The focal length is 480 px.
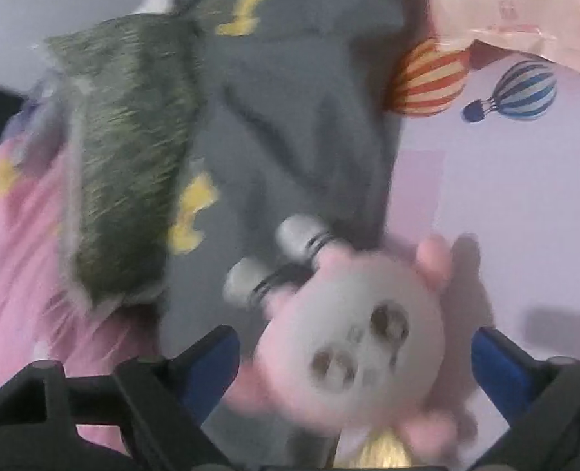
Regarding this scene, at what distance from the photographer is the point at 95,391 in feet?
0.28

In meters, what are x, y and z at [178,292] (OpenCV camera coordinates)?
(-0.082, 0.041, 0.345)

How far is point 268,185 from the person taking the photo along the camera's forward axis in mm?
317

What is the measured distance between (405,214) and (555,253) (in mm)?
105

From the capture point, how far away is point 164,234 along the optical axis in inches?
18.81

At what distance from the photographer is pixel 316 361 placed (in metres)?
0.22

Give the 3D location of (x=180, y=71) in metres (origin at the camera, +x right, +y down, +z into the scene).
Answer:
(-0.141, -0.204, 0.572)

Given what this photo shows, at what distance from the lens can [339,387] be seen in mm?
217

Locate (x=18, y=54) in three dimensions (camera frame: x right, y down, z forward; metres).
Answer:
(-1.444, -0.923, 2.096)

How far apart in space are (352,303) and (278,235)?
0.09 m

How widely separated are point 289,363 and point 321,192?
11.9 centimetres

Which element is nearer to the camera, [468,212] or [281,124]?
[468,212]

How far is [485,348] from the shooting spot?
11.1cm

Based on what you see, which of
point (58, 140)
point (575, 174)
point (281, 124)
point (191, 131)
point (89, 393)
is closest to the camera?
point (89, 393)

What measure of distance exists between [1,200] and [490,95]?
0.85 meters

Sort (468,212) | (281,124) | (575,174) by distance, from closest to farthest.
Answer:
(575,174) < (468,212) < (281,124)

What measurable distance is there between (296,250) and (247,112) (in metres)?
0.11

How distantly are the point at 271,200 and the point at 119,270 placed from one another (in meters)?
0.22

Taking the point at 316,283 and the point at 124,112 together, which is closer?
the point at 316,283

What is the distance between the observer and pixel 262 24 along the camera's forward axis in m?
0.35

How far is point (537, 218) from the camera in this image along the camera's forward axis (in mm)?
231

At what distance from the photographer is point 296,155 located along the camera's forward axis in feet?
1.03

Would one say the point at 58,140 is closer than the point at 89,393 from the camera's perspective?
No
